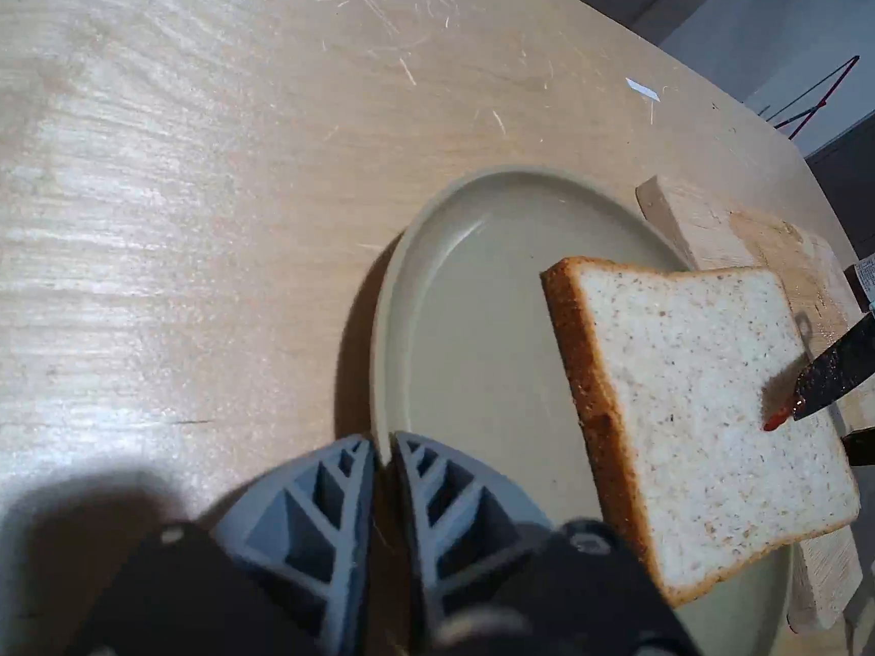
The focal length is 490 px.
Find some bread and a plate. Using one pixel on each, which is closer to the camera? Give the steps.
Bread: pixel (672, 357), depth ~ 17.2 cm
Plate: pixel (468, 371), depth ~ 14.8 cm
Compare the depths: 14.8 < 17.2
Closer to the camera: plate
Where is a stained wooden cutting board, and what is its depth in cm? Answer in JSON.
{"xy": [717, 235], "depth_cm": 27.9}
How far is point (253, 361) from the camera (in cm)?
12.9
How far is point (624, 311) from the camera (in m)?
0.172
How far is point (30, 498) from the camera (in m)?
0.091
